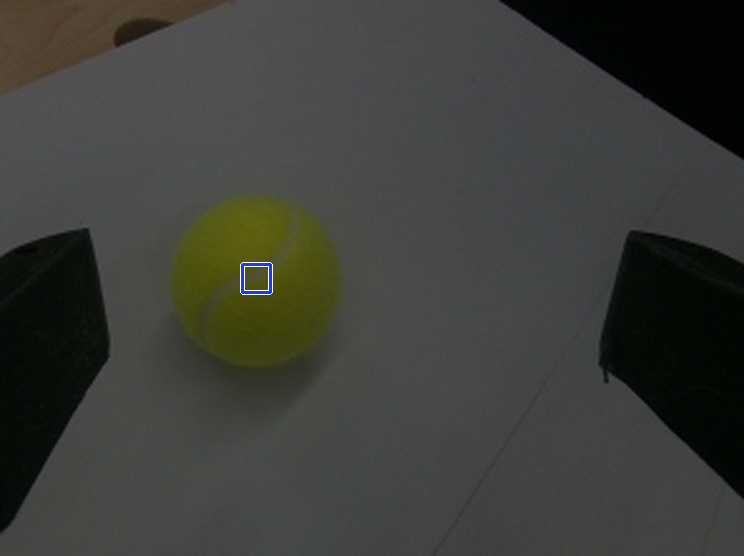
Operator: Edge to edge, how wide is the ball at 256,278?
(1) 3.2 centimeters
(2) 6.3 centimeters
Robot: (2)
